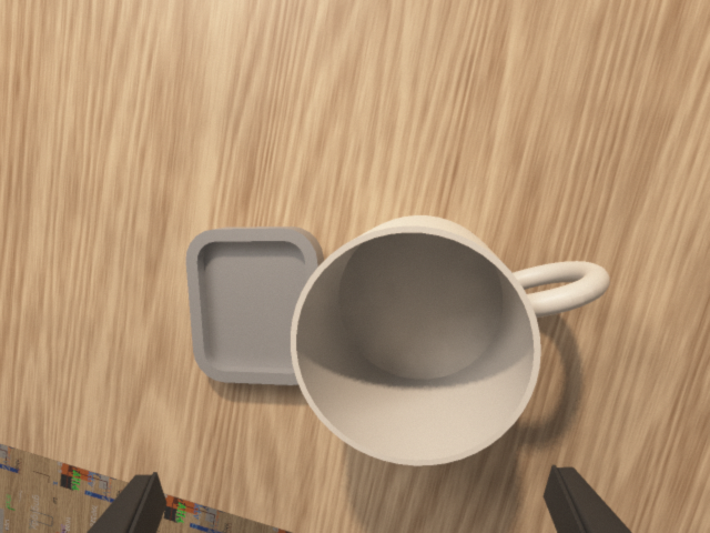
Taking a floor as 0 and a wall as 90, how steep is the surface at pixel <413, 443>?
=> 90°
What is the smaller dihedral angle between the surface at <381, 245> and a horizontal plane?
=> 0°
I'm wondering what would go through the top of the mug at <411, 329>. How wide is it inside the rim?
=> 3.6in
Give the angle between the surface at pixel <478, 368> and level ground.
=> 89°
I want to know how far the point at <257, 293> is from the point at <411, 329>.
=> 3.6in
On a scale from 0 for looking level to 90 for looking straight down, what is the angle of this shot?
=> 77°
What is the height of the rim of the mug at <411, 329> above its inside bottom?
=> 3.3in
